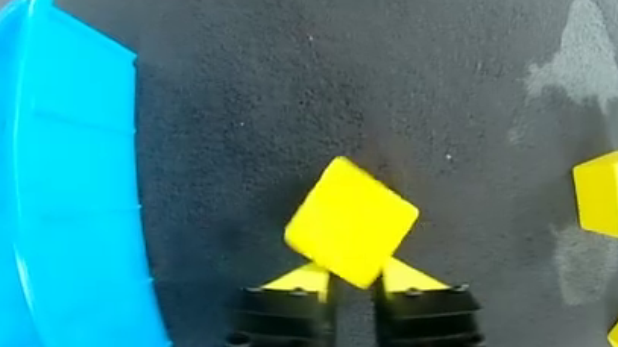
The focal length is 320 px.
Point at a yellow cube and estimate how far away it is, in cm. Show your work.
Pixel: (353, 218)
Endpoints: (307, 195), (392, 255)
Span in pixels = sqrt((392 - 307)^2 + (255 - 195)^2) = 104 px
Actual span ≈ 3.5 cm
Depth = focal length * actual span / span in pixels = 320 * 3.5 / 104 = 10.8 cm
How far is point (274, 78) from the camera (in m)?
0.125
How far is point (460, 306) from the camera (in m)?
0.081
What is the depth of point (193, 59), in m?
0.127
